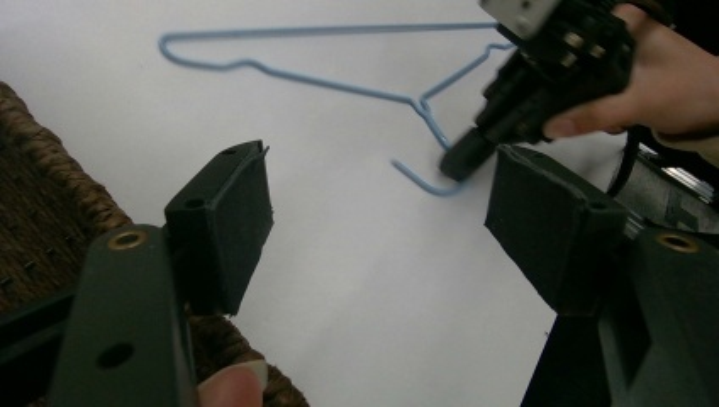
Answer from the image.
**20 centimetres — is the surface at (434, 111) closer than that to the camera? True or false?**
false

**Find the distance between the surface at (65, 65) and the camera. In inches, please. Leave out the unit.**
10.3

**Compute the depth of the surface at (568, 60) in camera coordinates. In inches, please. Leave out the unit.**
8.7

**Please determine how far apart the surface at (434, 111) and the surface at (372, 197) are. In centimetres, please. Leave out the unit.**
12.0

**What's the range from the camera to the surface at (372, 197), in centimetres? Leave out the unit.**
26.9

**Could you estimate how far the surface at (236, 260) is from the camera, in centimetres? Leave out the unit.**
8.9

